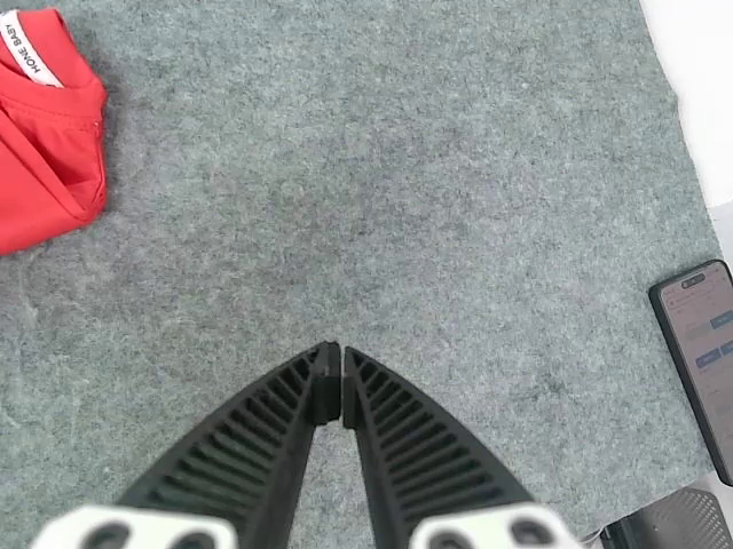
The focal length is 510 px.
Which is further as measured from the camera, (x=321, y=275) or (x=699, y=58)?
(x=699, y=58)

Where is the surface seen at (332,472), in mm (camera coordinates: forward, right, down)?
(306, -27, 117)

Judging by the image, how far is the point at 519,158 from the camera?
383mm

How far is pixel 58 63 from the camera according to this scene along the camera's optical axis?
0.265 meters

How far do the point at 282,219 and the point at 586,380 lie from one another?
0.243 meters

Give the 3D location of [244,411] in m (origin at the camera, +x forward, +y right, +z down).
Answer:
(0.103, -0.027, 0.027)

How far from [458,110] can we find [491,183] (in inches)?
2.28

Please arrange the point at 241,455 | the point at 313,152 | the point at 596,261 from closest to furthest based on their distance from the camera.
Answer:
the point at 241,455, the point at 313,152, the point at 596,261

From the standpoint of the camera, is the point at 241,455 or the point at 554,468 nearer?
the point at 241,455

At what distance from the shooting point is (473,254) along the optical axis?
14.14 inches

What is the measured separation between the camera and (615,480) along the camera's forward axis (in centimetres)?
36.6

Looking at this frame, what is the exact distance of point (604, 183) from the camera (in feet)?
1.328

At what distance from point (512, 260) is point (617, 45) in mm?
219

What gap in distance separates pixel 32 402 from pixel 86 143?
0.136 meters

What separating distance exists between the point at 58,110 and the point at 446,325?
252mm

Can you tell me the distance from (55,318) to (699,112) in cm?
50.6

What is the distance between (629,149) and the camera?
0.418m

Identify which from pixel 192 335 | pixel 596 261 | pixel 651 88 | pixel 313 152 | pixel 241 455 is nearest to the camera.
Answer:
pixel 241 455

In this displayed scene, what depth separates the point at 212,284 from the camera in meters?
0.300

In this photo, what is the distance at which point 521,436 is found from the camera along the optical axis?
0.349 meters

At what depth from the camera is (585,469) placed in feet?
1.182

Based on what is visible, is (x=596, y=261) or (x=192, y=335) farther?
(x=596, y=261)

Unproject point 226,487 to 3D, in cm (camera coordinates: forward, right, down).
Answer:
(8.5, -2.5, 3.5)
